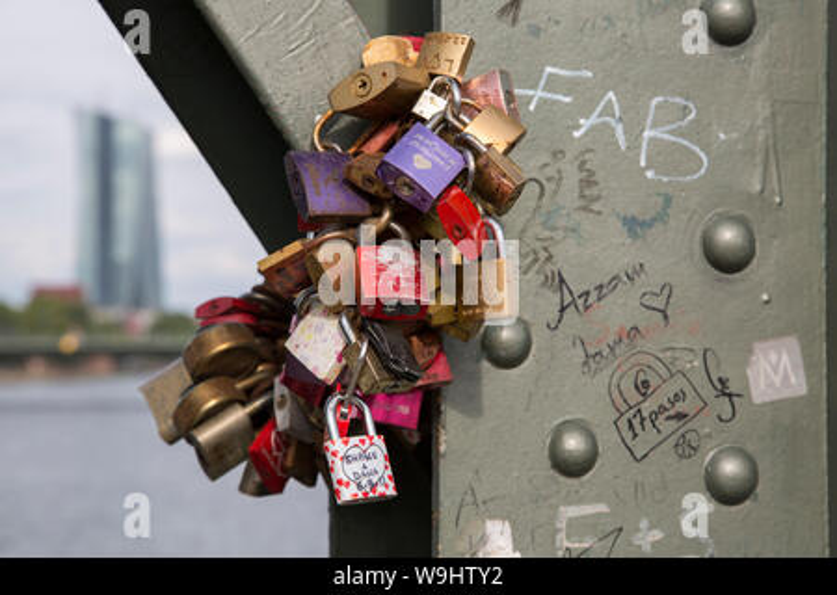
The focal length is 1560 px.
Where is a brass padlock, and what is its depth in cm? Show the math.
Location: (218, 396)
Endpoints: (172, 419), (276, 369)
Span in the image = sqrt((276 - 172)**2 + (419 - 369)**2) = 115 px
Actual span ~ 7.8 cm
Distance from the camera = focal length * actual span / span in the image = 1560 * 7.8 / 115 = 105.8 cm
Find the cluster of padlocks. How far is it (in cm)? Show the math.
Location: (382, 330)
Endpoints: (240, 489), (471, 39)
Span in the image = sqrt((471 - 240)**2 + (489 - 39)**2) = 506 px
Actual span ~ 28.8 cm
Distance from the camera = focal length * actual span / span in the image = 1560 * 28.8 / 506 = 88.8 cm
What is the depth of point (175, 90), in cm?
101.8
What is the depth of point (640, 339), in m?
0.96
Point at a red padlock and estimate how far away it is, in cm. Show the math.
Location: (270, 458)
Endpoints: (270, 419), (274, 493)
Span in the image = sqrt((274 - 270)**2 + (493 - 419)**2) = 74 px
Actual span ~ 5.0 cm
Distance from the camera = focal length * actual span / span in the image = 1560 * 5.0 / 74 = 105.4 cm
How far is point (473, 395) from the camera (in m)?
0.93
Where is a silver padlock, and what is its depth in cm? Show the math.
Location: (166, 398)
Endpoints: (162, 437), (175, 359)
Span in the image = sqrt((175 - 162)**2 + (437 - 359)**2) = 79 px
Actual span ~ 5.7 cm
Distance from the camera = focal length * actual span / span in the image = 1560 * 5.7 / 79 = 112.6 cm
